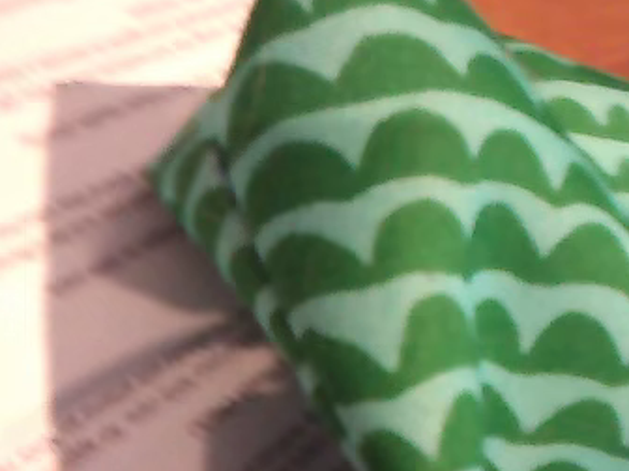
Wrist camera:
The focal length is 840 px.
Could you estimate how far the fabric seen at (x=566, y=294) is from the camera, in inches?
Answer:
5.1in
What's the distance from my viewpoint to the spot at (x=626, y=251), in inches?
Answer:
5.3in
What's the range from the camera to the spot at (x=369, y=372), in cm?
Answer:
10.2cm
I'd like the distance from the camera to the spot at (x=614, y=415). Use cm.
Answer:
13.7cm
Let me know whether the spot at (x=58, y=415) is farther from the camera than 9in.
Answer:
no
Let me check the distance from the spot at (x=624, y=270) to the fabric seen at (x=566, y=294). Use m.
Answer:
0.013m
